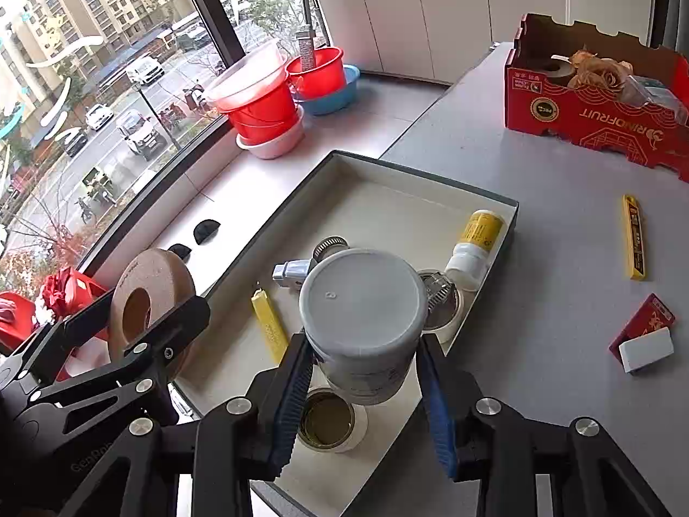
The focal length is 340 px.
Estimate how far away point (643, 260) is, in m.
0.225
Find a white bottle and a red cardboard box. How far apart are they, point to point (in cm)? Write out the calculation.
White bottle: pixel (468, 263), depth ~ 23.9 cm
Red cardboard box: pixel (588, 116), depth ~ 28.7 cm
Gap across the image ~ 23.5 cm
Depth gap = 28.7 - 23.9 = 4.8 cm
Total distance = sqrt(gap across the image**2 + depth gap**2) = sqrt(23.5**2 + 4.8**2) = 24.0 cm
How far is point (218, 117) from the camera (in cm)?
141.0
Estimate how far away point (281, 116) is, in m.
1.256
